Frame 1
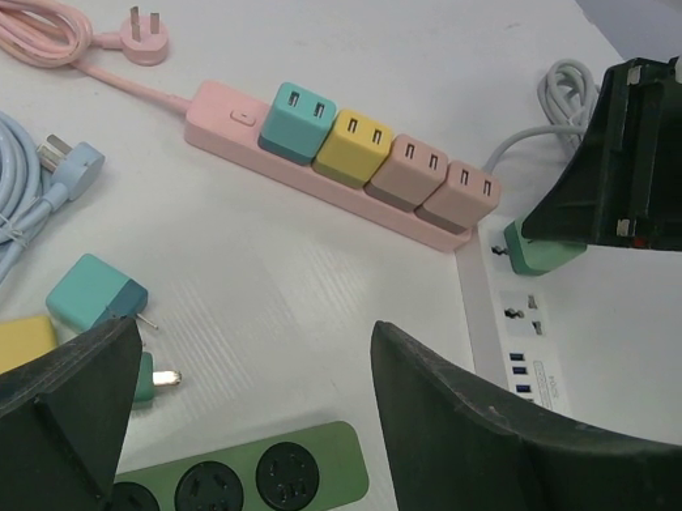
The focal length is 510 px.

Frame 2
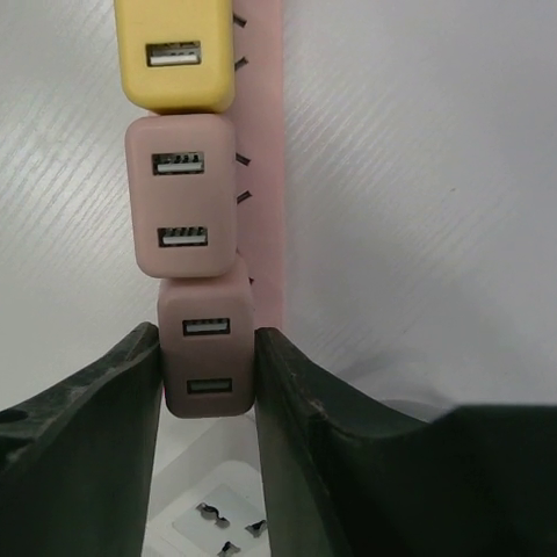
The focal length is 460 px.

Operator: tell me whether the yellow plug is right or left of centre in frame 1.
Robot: left
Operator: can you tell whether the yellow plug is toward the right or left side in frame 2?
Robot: left
